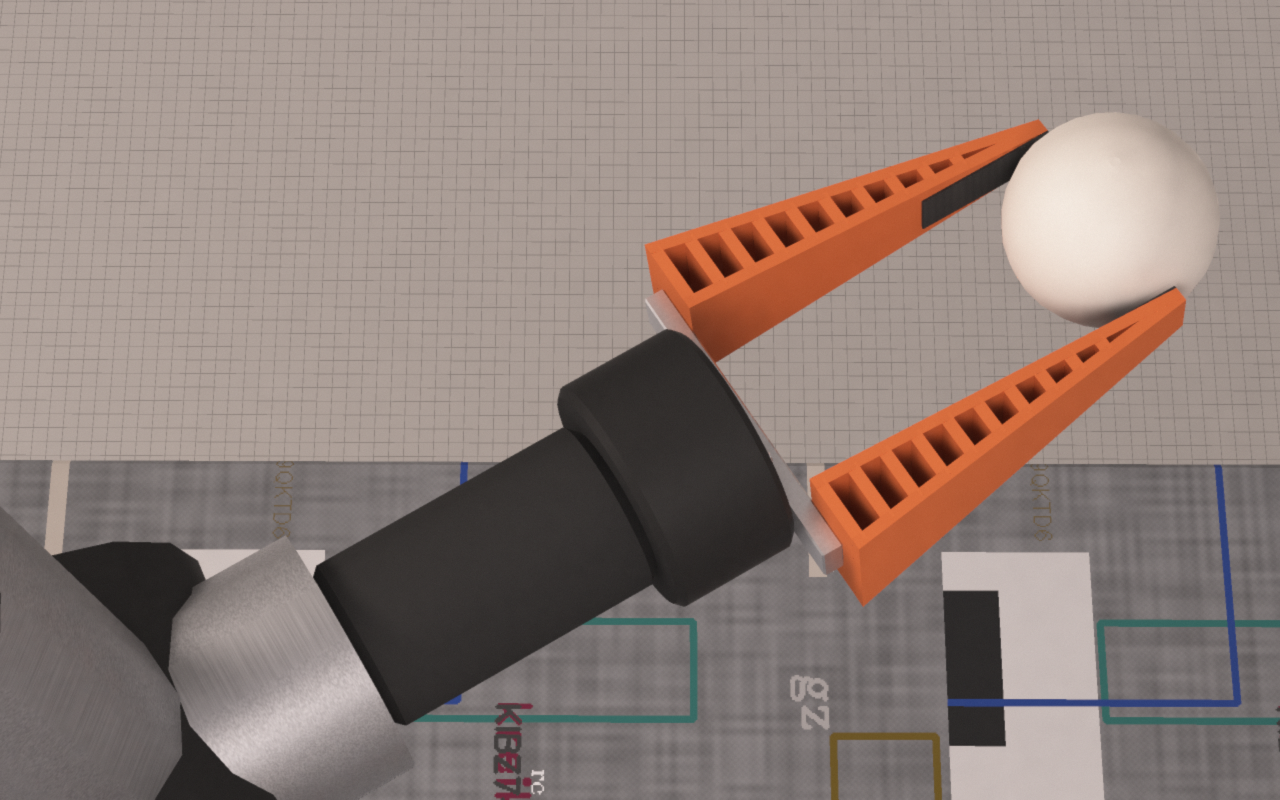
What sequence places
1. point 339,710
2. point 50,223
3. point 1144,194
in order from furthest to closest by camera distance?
point 50,223 → point 1144,194 → point 339,710

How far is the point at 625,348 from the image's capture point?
66.66 inches

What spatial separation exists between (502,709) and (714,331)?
0.268m

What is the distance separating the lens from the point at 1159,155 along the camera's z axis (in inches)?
28.33

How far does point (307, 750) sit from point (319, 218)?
107.8 centimetres

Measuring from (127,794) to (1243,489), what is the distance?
0.491 m

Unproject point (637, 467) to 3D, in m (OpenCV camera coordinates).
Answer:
(-0.001, 0.016, 0.686)

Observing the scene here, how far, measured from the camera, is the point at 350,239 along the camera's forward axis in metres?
1.720

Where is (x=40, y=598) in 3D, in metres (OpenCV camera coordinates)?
(-0.127, 0.042, 0.596)

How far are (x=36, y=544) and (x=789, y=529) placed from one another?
192mm

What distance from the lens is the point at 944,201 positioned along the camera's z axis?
74.8cm

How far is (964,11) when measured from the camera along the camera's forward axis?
1.783 metres

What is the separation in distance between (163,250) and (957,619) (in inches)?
33.68

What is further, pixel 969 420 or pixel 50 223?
pixel 50 223

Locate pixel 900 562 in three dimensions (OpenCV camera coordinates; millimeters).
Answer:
(66, 41, 711)

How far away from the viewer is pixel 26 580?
0.590 m

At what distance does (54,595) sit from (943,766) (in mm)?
431

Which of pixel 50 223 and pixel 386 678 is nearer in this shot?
pixel 386 678

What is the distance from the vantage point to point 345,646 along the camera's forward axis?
67.1cm

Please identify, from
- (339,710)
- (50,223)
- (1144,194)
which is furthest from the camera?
(50,223)

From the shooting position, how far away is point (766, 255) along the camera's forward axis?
73.9 centimetres

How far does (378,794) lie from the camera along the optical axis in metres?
0.955
